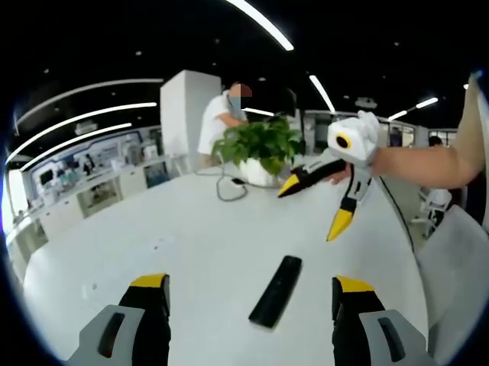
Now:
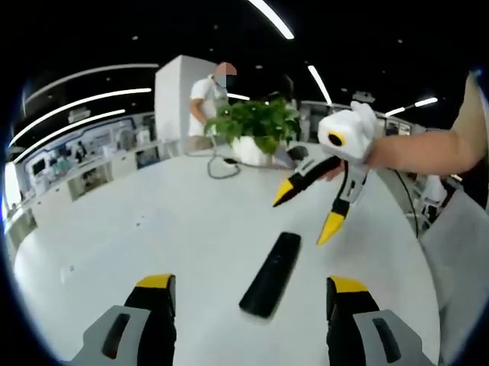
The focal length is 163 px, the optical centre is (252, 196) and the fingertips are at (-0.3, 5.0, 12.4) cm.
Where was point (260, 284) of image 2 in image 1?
[266, 300]
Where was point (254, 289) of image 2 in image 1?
[261, 304]
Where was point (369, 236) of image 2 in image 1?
[370, 246]
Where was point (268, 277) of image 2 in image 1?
[273, 294]
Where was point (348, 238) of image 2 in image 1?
[351, 246]
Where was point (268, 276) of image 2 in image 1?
[273, 293]
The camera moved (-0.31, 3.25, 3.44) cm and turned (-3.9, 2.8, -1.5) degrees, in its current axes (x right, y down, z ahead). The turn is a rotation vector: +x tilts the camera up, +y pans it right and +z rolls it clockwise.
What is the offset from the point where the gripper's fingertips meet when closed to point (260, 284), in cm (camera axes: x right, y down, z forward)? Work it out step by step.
Match in image 1: (266, 300)
Lens distortion: too large to triangulate
Estimated depth ~ 17.6 cm
Right of the camera ~ 0.9 cm
Down from the camera ~ 10.7 cm
Offset = (right, down, depth) - fingertips = (0.9, 10.7, 17.6) - (-0.3, 5.0, 12.4) = (1.2, 5.7, 5.2) cm
Between the fingers? no
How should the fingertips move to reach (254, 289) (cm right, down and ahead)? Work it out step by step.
Match in image 1: (261, 304)
Lens distortion: too large to triangulate
Estimated depth ~ 17.0 cm
Right of the camera ~ 0.1 cm
Down from the camera ~ 11.0 cm
Offset = (right, down, depth) - fingertips = (0.1, 11.0, 17.0) - (-0.3, 5.0, 12.4) = (0.4, 6.0, 4.6) cm
Between the fingers? no
